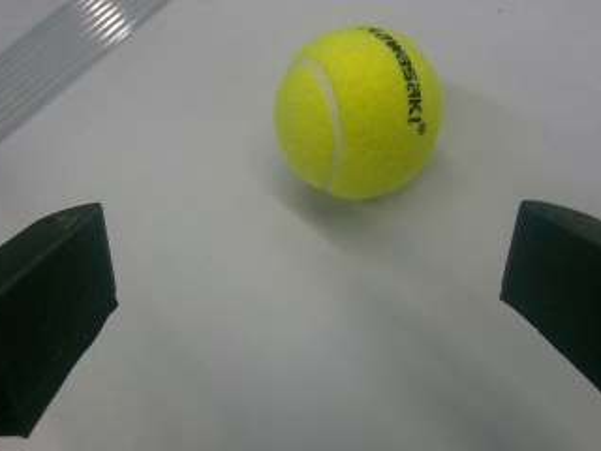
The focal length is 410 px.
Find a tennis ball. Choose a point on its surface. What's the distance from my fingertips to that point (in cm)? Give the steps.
Where the fingertips would meet: pixel (311, 249), depth ≈ 11.2 cm
Tennis ball: pixel (357, 104), depth ≈ 13.6 cm
Ahead = object depth − fingertip depth = 13.6 − 11.2 = 2.4 cm
Right of the fingertips ≈ 1.7 cm
Down from the fingertips ≈ -4.7 cm
Straight-line distance = √(ahead² + right² + down²) = √(2.4² + 1.7² + (-4.7)²) = 5.5 cm
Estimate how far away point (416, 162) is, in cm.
15.1
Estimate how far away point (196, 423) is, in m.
0.162
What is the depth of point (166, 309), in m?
0.189
